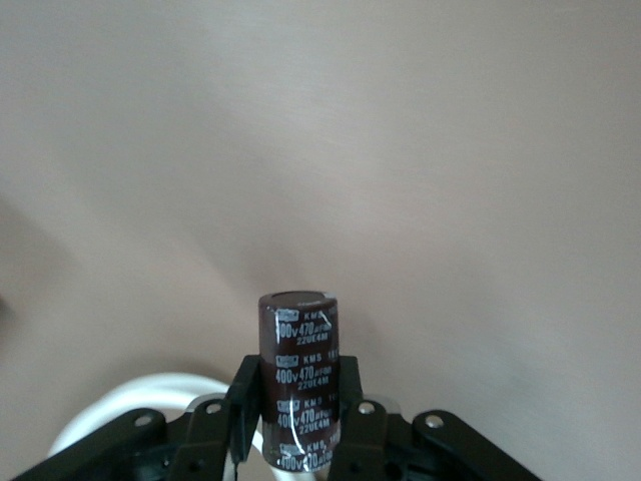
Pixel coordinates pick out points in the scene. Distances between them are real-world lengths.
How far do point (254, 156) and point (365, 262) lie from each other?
0.087 metres

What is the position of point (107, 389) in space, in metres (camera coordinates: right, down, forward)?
(-0.138, 0.092, 0.246)

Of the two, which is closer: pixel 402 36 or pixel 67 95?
pixel 402 36

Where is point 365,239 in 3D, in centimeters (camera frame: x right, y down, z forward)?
(2.4, -0.3, 22.2)

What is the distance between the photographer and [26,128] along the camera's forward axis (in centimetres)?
23.4

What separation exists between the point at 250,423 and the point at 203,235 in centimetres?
12.4

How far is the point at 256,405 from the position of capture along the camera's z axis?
14.7 cm

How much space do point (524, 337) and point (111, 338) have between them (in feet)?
0.815

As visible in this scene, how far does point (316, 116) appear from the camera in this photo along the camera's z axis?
0.713ft

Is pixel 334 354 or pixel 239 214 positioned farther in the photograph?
pixel 239 214

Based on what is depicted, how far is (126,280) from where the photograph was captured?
0.779 feet

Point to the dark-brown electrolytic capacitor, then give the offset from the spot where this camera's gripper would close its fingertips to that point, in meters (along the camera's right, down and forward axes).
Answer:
[298,346], offset (0.002, -0.027, -0.028)

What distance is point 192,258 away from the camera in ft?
0.761

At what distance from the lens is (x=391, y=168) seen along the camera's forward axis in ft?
0.711

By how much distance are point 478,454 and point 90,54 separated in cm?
27.2

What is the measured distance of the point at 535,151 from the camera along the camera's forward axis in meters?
0.209

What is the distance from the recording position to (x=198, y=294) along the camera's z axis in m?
0.234

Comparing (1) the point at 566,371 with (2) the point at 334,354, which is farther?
(1) the point at 566,371
